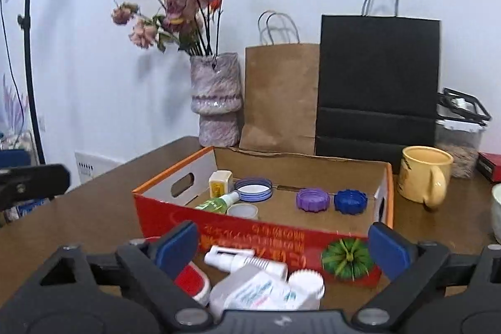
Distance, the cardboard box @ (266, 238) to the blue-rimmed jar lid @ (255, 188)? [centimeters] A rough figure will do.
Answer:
That's roughly 22 centimeters.
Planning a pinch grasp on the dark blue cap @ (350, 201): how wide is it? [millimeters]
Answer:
The dark blue cap @ (350, 201): about 55 millimeters.
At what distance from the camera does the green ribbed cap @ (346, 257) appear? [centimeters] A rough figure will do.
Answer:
31 centimeters from the camera.
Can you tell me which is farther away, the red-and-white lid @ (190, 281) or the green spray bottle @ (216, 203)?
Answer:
The green spray bottle is further away.
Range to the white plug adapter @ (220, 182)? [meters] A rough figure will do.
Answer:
I'd estimate 0.51 meters.
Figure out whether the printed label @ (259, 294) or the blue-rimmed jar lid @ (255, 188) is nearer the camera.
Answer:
It's the printed label.
